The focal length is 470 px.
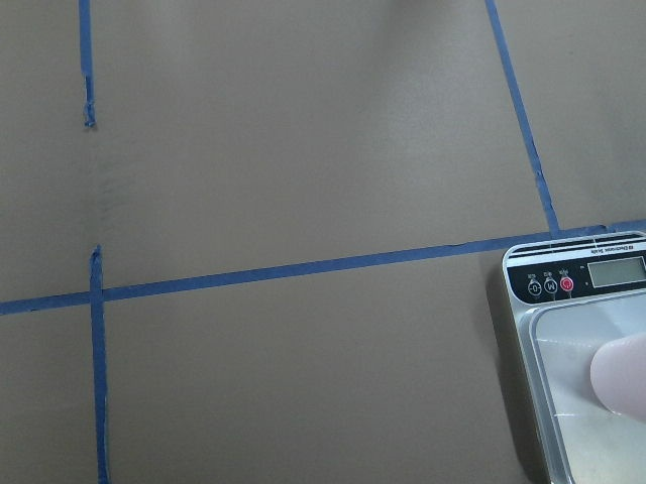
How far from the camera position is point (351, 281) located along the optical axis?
399 millimetres

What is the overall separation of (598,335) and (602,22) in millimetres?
336

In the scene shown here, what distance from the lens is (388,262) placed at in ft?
1.333

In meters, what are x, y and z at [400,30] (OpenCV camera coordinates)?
(0.076, -0.211, 0.463)

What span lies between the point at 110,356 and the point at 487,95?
0.409m

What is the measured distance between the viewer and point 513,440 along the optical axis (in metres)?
0.381

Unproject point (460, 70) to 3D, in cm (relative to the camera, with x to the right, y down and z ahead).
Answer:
(13.4, -17.1, 45.9)

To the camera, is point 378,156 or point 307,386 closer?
point 307,386

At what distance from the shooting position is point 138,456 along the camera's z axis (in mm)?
351

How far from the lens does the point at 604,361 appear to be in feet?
1.135

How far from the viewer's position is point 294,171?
41.7 cm

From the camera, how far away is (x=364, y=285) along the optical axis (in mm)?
399

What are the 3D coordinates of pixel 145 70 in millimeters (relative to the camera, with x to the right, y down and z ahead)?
(-161, -159, 425)

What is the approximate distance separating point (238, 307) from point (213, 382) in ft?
0.203

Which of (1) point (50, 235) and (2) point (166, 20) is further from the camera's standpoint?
(2) point (166, 20)

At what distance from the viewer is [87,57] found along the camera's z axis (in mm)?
422

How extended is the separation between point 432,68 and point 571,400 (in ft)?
1.046

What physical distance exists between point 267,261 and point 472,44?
0.979 ft

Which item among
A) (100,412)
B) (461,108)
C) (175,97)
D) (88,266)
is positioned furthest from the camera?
(461,108)

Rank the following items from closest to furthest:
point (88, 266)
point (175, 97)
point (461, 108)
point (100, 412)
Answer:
point (100, 412) → point (88, 266) → point (175, 97) → point (461, 108)

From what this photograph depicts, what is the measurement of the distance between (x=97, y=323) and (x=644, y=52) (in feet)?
1.932

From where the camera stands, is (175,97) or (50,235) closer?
(50,235)

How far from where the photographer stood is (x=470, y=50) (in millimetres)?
465
